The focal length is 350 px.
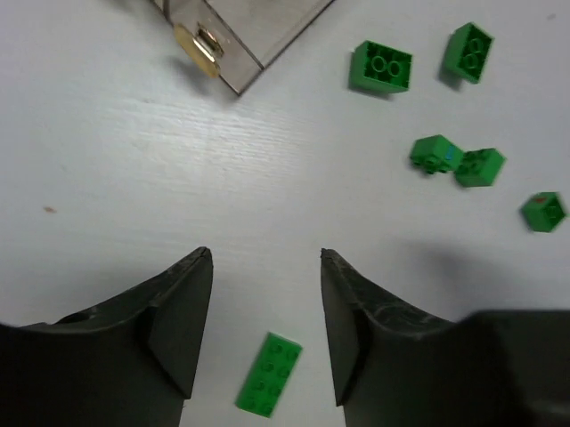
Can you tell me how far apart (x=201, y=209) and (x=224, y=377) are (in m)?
0.138

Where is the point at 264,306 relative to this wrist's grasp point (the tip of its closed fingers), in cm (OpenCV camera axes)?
(-0.7, 5.8, 14.2)

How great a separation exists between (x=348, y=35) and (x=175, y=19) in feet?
0.483

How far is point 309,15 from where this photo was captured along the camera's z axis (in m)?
0.292

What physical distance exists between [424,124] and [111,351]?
342 mm

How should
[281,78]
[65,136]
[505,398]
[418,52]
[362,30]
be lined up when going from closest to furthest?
[505,398] → [65,136] → [281,78] → [362,30] → [418,52]

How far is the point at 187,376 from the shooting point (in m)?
0.112

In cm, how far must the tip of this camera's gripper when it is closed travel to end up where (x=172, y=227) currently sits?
13.9

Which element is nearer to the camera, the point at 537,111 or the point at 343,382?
the point at 343,382

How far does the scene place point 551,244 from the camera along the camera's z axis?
15.76 inches

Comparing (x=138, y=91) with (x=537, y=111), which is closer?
(x=138, y=91)

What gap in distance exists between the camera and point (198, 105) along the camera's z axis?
0.878 ft

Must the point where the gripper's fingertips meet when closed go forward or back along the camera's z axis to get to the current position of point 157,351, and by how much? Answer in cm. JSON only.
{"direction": "back", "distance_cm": 6.6}

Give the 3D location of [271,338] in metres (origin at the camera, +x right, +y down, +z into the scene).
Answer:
(-0.006, 0.100, 0.288)

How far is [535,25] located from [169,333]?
1.588ft

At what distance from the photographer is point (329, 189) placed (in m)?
0.306

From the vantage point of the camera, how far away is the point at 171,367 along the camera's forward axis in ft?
0.310

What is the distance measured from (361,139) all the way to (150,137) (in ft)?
0.585

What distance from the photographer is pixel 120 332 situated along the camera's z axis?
0.065 metres

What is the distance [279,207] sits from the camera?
0.958 ft

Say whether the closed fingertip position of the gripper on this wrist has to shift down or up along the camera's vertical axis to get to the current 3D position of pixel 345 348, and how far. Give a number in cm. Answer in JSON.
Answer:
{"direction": "down", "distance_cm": 1.9}

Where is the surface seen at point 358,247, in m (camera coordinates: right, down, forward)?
(0.073, 0.028, 0.318)

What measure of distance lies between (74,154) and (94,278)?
0.089m

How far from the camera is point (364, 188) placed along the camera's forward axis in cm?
31.8

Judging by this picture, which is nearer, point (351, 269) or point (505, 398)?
point (505, 398)

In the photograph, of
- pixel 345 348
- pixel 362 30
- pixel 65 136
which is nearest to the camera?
pixel 345 348

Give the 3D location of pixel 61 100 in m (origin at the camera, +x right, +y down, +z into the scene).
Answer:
(-0.150, -0.081, 0.238)
